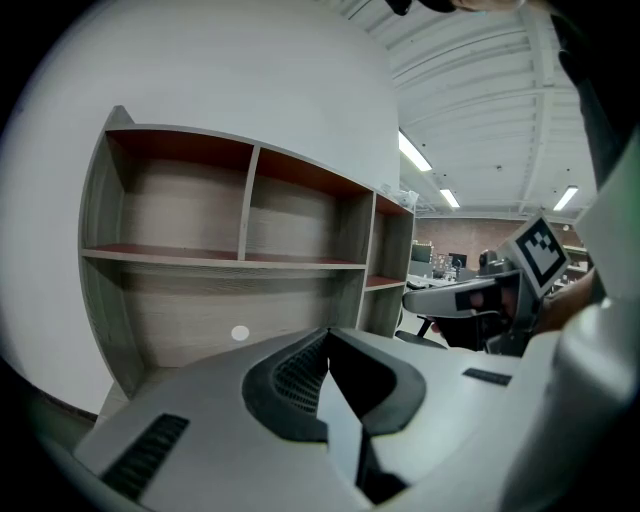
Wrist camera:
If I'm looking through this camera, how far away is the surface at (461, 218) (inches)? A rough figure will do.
145 inches
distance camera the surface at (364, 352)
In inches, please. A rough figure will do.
3 inches
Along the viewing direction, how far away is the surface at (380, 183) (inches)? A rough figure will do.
23 inches
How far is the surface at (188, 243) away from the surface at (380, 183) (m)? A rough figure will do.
0.70 meters
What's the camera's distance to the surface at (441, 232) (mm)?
4185 millimeters
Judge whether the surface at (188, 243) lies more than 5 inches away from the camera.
yes
